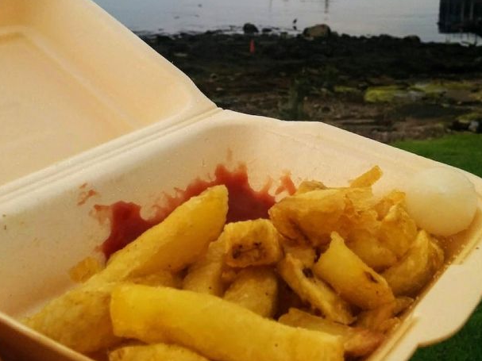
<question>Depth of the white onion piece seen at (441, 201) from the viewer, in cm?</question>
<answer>39.0 centimetres</answer>
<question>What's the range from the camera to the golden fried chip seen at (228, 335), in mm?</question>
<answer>325 millimetres</answer>
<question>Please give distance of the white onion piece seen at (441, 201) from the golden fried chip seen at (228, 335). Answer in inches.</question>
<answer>4.3 inches</answer>
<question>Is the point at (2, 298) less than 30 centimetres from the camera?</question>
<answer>no</answer>
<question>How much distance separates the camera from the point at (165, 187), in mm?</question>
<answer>455 millimetres</answer>
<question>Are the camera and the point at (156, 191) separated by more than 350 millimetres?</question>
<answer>yes</answer>
